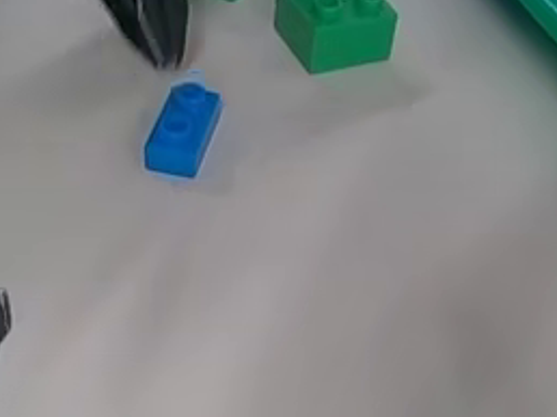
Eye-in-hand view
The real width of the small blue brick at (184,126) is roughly 1.6cm.
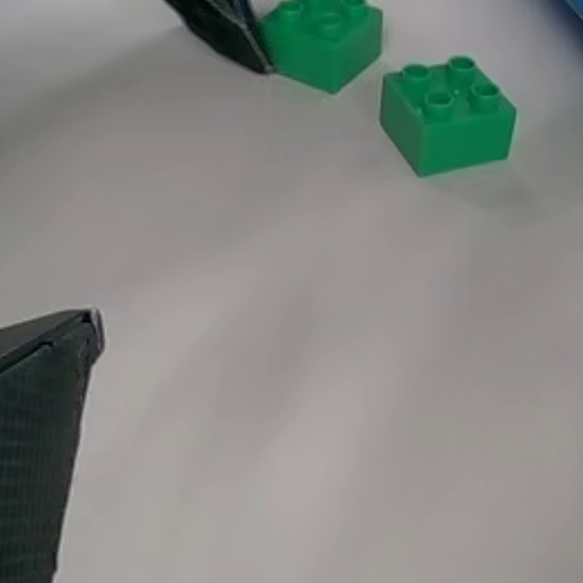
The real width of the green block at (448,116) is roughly 4.0cm.
